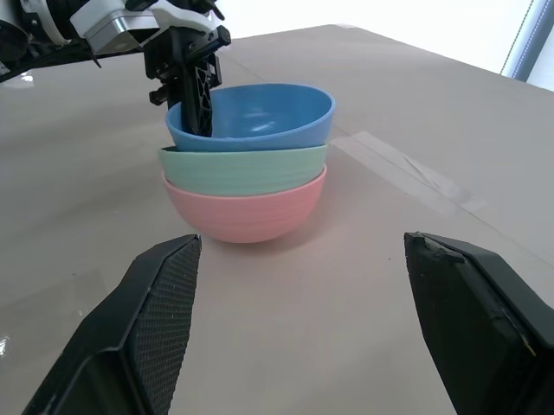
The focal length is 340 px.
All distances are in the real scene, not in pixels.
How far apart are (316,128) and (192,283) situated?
0.17 metres

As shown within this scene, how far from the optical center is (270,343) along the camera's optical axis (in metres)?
0.23

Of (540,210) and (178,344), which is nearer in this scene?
(178,344)

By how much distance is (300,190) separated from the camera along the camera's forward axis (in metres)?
0.24

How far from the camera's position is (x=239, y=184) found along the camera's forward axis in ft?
0.74

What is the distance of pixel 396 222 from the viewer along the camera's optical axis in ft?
1.04

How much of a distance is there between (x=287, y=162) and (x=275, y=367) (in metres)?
0.13

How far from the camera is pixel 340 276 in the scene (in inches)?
10.63

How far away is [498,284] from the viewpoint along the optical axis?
65 mm

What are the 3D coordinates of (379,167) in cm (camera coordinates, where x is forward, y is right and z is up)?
(39.2, 12.3, 4.6)

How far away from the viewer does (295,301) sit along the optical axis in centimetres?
25.2

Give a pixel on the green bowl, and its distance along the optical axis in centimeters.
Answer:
[242, 170], 22.2 centimeters

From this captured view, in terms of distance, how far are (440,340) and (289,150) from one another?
16.4cm

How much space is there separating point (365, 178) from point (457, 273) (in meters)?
0.31

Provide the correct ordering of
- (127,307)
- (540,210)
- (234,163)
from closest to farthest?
(127,307)
(234,163)
(540,210)

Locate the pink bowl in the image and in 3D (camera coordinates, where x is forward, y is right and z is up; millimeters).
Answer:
[246, 214], at (238, -18, -5)

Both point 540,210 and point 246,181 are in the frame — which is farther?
point 540,210

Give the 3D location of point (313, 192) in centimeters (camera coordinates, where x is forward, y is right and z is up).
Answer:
(25.2, 3.1, 1.1)

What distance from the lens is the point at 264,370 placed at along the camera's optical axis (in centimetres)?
21.3
